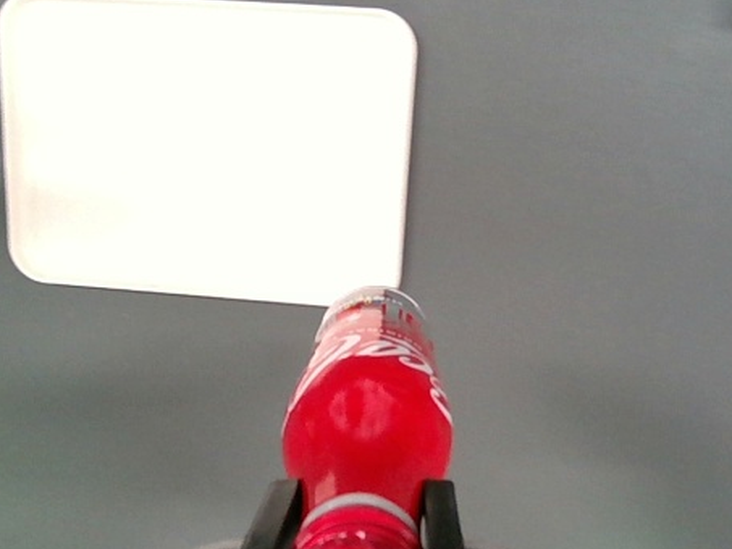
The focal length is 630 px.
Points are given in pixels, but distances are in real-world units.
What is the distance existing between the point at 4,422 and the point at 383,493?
63.7 centimetres

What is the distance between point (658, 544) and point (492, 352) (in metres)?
0.269

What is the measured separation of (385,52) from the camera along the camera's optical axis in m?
0.559

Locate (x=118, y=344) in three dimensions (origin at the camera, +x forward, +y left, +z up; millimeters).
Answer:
(626, 245, -70)

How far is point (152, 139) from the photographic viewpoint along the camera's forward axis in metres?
0.591

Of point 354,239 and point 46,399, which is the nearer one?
point 354,239

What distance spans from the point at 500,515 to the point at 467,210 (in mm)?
311

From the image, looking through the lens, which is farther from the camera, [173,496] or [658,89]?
[173,496]

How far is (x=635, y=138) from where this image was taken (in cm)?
55.2

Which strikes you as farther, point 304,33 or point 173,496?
point 173,496

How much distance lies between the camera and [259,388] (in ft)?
2.034

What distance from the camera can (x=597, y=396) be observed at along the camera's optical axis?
0.591m

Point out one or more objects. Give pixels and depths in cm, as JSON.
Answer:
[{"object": "tray", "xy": [199, 146], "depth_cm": 58.8}, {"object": "bottle", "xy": [367, 406], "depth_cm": 17.0}]

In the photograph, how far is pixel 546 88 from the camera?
0.553 meters

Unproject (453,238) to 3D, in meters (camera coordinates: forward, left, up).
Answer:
(0.581, -0.082, 0.034)

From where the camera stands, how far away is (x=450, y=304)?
59.0 centimetres

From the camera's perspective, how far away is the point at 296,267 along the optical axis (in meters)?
0.596

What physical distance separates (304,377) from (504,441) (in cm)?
45.5
